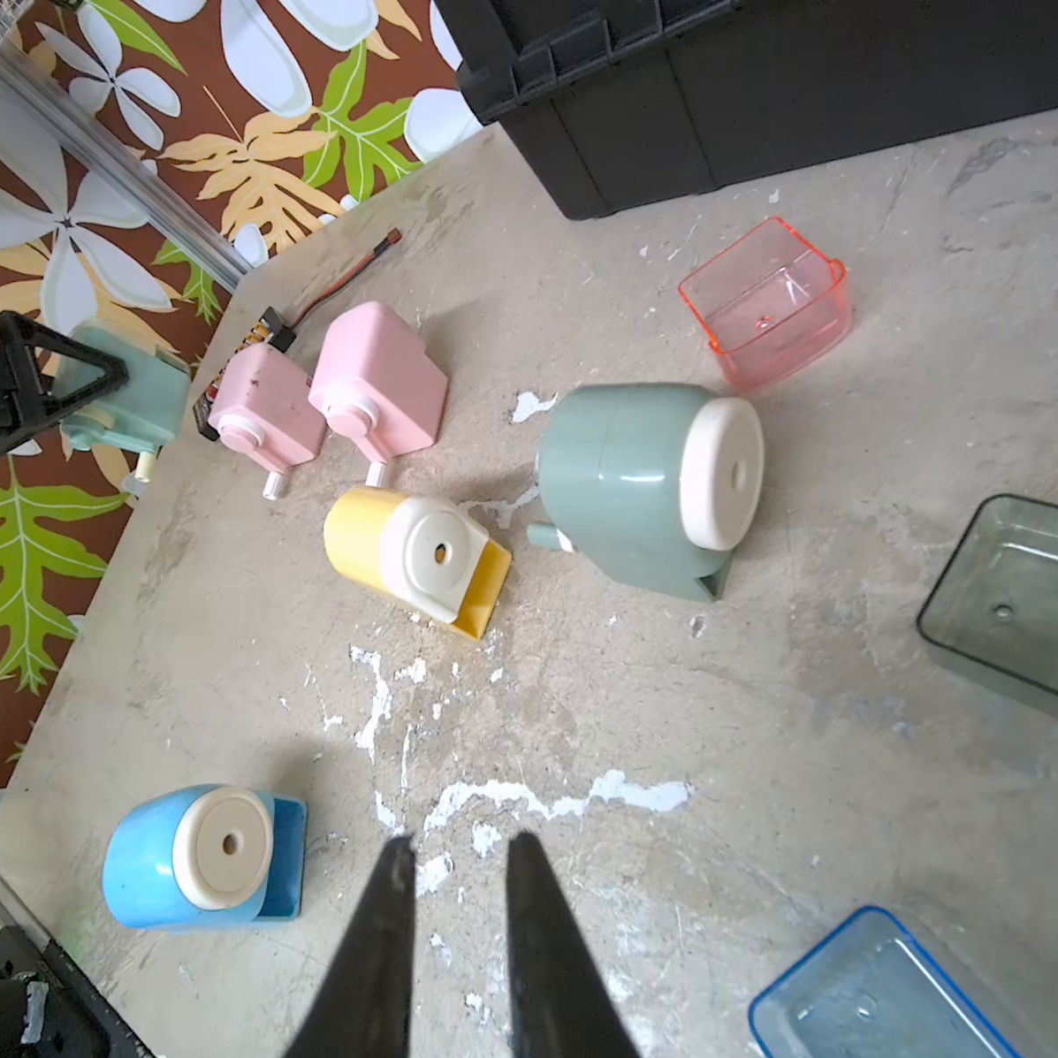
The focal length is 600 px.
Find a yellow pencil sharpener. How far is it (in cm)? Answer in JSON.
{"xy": [407, 546], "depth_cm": 25.7}
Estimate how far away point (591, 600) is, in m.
0.285
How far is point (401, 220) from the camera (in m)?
0.594
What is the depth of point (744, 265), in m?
0.311
